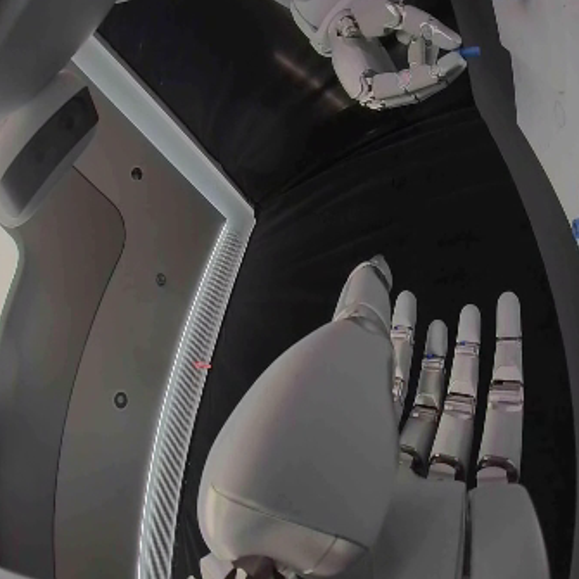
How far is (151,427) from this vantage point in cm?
111.0

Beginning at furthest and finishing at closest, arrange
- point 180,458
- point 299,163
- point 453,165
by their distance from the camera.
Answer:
point 299,163, point 180,458, point 453,165

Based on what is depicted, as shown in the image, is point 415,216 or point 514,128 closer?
point 514,128

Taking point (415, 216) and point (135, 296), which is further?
point (135, 296)

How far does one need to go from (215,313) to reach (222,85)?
41.14 inches

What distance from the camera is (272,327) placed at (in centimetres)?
101.5

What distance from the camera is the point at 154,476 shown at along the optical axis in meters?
1.01

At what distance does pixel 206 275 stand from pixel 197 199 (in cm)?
39.7

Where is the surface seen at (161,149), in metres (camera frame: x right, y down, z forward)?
(-0.797, -0.681, 1.263)

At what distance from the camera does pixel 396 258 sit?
0.67 metres

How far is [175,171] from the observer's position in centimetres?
133.7

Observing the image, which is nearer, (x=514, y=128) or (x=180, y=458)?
(x=514, y=128)

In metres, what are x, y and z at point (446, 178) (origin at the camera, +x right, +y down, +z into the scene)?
(0.506, -0.316, 0.637)

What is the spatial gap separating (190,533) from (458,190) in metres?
1.61

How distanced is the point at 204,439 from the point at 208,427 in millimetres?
55

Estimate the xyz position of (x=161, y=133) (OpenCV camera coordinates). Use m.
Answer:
(-0.808, -0.762, 1.253)

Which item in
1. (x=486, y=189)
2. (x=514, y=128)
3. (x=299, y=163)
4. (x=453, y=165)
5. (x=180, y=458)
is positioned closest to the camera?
(x=514, y=128)

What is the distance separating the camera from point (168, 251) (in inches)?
51.15

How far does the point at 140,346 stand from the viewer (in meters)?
1.14

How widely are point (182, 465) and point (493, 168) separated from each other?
1.72 meters

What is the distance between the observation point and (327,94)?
98.9 cm

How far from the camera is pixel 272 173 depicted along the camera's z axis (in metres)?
1.48

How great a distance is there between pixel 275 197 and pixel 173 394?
117.9 centimetres
